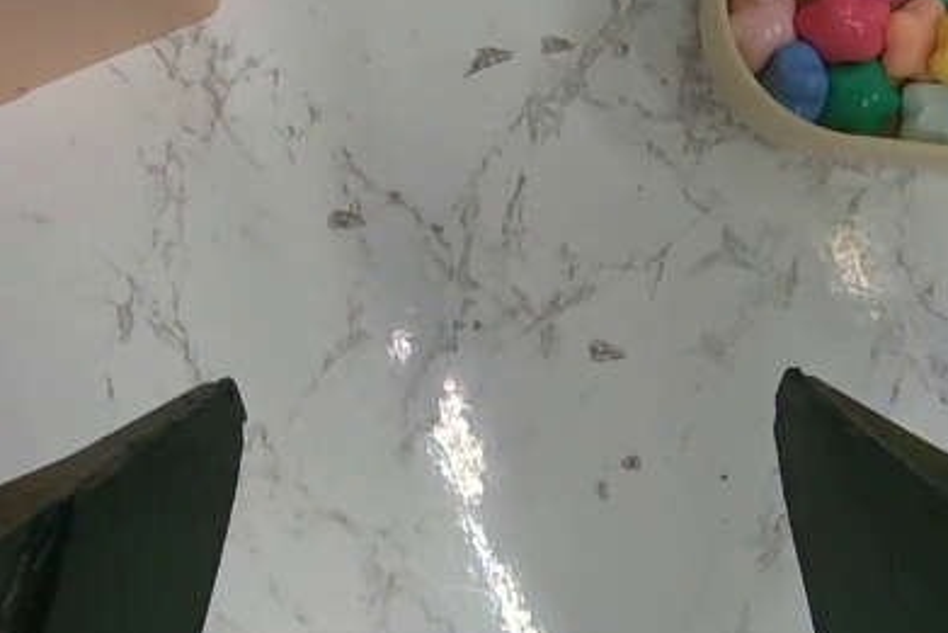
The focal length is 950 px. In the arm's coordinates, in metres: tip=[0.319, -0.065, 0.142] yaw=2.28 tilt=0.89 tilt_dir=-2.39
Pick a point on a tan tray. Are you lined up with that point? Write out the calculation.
Tan tray: pixel (755, 100)
Spot straight below the gripper: (537, 352)
Offset right in the picture ≈ 0.057 m
Offset up in the picture ≈ 0.065 m
Picture right, in the arm's axes = (cos(yaw), sin(yaw)) = (cos(2.28), sin(2.28)) = (-0.651, 0.759)
Picture up, in the arm's axes = (-sin(yaw), cos(yaw)) = (-0.759, -0.651)
Move = offset right × picture right + offset up × picture up = 0.057 × (-0.651, 0.759) + 0.065 × (-0.759, -0.651) = (-0.086, 0.001) m
Goal = tip + move = (0.319, -0.065) + (-0.086, 0.001) = (0.233, -0.064) m
Distance to move = √((-0.086)² + 0.001²) = 0.086 m
Lined up (within 0.02 m)? 0.086 ≥ 0.02, so no
